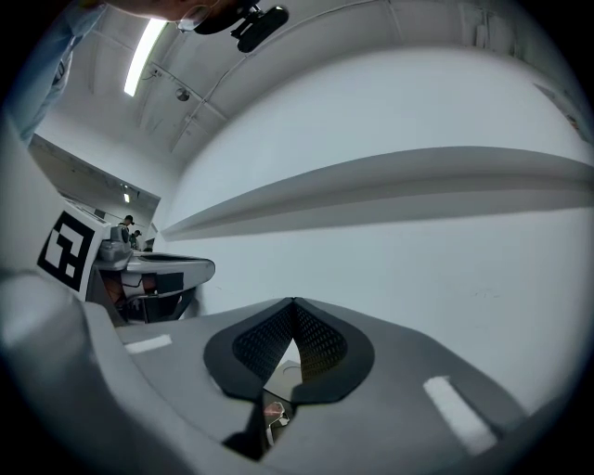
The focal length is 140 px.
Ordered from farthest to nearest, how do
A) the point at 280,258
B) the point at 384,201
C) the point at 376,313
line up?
the point at 280,258 > the point at 384,201 > the point at 376,313

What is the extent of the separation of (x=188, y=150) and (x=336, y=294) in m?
3.324

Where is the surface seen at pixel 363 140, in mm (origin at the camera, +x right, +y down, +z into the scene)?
(212, -303, 376)

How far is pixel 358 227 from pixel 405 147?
0.963ft

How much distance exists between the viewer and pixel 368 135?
1.214ft

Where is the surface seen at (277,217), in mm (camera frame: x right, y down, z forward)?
(-100, -86, 684)

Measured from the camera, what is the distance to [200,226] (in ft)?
3.851

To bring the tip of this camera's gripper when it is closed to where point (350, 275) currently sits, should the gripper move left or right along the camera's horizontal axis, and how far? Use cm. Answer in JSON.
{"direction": "right", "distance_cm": 18.5}

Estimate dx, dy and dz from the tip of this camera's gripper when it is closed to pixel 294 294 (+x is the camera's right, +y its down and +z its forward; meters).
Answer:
(-0.003, 0.182, 0.419)

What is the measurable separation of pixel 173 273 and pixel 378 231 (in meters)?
0.517

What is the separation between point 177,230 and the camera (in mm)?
1533

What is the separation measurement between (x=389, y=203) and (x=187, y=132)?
2.985 metres

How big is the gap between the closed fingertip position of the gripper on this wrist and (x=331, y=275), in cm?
40.3

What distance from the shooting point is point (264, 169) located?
0.592 m

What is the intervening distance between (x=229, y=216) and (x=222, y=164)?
41.9cm

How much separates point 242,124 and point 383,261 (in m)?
1.490

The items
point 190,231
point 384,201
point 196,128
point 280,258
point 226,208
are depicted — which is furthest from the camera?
point 196,128

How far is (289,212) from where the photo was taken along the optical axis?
25.65 inches

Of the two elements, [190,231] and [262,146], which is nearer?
[262,146]

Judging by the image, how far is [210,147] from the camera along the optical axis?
1.421 m

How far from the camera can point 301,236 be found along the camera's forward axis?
0.585 m

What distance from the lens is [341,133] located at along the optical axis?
0.431 metres

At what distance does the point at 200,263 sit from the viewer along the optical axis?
15.2cm

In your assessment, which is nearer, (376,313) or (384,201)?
(376,313)

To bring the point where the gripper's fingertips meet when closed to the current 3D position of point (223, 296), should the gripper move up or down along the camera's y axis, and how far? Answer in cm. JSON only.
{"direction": "down", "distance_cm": 31.6}

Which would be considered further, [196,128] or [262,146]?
[196,128]

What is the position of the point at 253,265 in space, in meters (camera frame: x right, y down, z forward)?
(-0.218, 0.155, 0.678)
